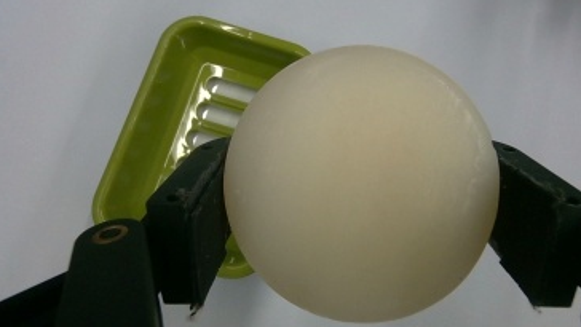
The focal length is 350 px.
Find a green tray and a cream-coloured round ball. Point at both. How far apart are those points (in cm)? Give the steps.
Green tray: pixel (216, 61), depth ~ 21.4 cm
Cream-coloured round ball: pixel (361, 182), depth ~ 7.4 cm
Offset across the image ~ 9.3 cm
Depth offset = 21.4 - 7.4 = 14.0 cm
Distance = sqrt(offset across the image**2 + depth offset**2) = sqrt(9.3**2 + 14.0**2) = 16.8 cm
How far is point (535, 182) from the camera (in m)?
0.07
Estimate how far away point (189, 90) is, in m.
0.21
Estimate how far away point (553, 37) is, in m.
0.25
